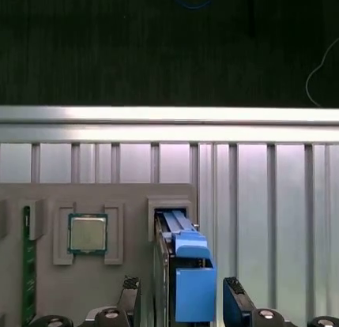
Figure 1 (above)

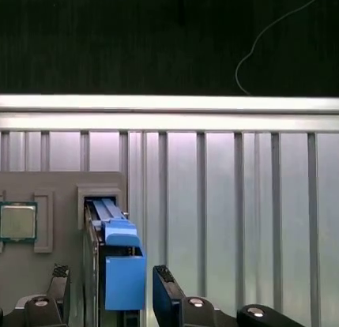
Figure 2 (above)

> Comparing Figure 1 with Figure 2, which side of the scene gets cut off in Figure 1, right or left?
Right.
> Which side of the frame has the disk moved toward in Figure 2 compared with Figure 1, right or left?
Left.
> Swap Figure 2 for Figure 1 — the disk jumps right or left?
Right.
